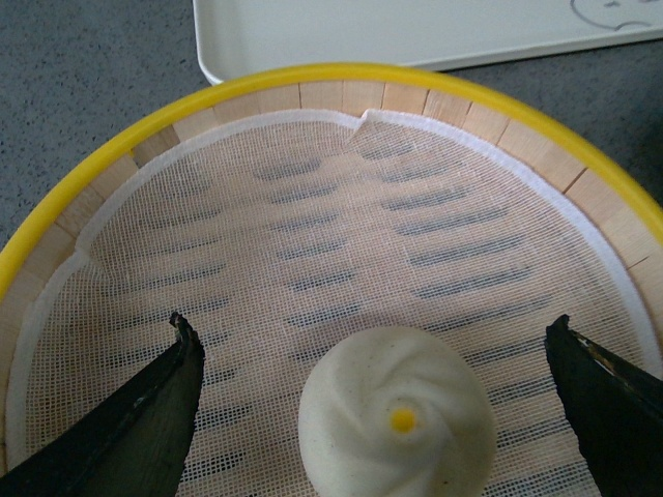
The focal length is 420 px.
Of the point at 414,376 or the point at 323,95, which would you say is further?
the point at 323,95

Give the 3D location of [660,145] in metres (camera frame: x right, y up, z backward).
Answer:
(0.180, 0.060, -0.224)

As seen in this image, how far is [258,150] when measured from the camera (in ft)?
0.583

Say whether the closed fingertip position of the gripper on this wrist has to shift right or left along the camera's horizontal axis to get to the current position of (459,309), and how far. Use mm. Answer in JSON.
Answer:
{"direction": "right", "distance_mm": 40}

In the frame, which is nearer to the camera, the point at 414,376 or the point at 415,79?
the point at 414,376

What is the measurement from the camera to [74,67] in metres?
0.259

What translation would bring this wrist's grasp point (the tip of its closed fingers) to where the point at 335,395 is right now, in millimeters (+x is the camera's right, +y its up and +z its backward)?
(-8, -17, -12)

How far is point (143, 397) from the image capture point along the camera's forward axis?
2.90 inches

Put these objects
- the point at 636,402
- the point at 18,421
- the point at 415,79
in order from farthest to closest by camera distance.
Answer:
the point at 415,79, the point at 18,421, the point at 636,402

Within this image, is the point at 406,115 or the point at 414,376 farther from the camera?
the point at 406,115

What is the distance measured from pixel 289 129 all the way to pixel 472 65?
0.471 feet

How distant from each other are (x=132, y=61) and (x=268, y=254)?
18.7cm

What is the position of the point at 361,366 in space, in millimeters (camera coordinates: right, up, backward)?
(8, -31, -116)

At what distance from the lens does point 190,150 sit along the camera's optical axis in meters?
0.165

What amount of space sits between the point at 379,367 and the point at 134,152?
11.6 centimetres

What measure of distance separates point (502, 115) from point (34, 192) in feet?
0.752

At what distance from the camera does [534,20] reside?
27.6 centimetres

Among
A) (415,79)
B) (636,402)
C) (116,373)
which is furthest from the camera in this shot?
(415,79)

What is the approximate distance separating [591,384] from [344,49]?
0.247 m

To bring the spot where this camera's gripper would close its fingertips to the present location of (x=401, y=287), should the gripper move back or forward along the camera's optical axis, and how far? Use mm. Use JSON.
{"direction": "forward", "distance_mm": 58}

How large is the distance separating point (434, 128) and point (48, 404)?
0.174 m

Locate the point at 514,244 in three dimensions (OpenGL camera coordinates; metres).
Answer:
(0.075, 0.004, -0.168)

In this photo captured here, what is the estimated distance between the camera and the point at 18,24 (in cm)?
27.9

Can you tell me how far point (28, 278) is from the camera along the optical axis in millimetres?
129

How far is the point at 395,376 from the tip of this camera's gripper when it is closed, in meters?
0.017

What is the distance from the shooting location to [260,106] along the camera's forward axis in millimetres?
167

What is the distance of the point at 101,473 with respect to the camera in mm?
60
